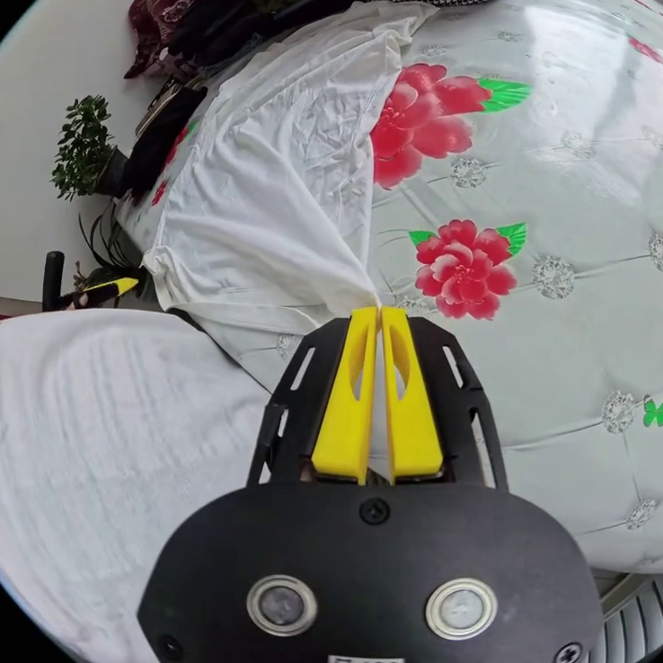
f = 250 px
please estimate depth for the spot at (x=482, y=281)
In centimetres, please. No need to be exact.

Roughly 16 centimetres from the viewpoint.

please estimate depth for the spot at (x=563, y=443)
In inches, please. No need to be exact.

Close to 5 inches.

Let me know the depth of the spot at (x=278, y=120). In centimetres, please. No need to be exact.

I'd say 29 centimetres.

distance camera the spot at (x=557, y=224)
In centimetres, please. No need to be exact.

13 centimetres from the camera.

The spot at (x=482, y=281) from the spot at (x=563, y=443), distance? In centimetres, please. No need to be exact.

My estimate is 14 centimetres.

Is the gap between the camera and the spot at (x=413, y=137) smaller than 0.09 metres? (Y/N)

N

